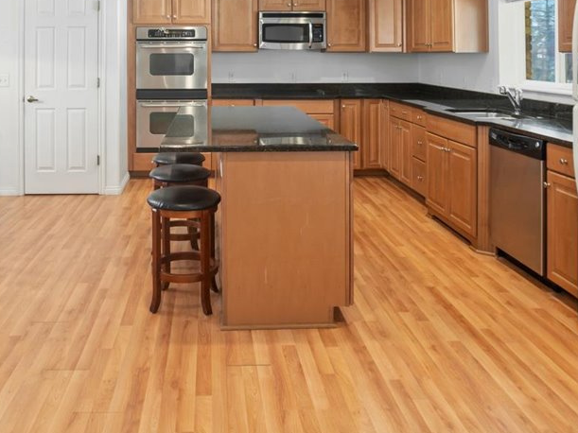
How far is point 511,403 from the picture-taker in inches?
102

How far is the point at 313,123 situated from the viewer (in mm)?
4094

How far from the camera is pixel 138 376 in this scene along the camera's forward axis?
8.96 feet

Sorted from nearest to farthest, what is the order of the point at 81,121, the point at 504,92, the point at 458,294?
the point at 458,294 → the point at 504,92 → the point at 81,121

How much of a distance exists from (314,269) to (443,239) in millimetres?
1992

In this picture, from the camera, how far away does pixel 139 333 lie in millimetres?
3175

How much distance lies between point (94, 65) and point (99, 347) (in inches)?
156

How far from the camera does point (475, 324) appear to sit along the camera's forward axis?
336 cm

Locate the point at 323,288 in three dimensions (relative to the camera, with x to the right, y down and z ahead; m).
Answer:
(0.15, 0.33, 3.28)

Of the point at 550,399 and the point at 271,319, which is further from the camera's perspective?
the point at 271,319

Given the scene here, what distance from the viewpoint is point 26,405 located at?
2477mm

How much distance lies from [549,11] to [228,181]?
3.37m

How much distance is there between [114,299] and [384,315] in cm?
138

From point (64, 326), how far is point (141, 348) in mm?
476

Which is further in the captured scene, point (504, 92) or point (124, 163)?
point (124, 163)

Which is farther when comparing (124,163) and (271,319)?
(124,163)

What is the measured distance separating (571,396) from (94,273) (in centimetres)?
260

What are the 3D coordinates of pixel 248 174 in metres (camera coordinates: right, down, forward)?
(-0.19, -0.19, 3.15)

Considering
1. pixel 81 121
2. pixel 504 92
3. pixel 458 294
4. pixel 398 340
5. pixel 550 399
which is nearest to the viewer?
pixel 550 399

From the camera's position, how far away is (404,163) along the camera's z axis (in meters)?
6.56

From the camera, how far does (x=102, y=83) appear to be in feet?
20.8

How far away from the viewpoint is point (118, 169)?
659 centimetres

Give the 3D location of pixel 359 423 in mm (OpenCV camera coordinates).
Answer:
(228, 683, 2417)
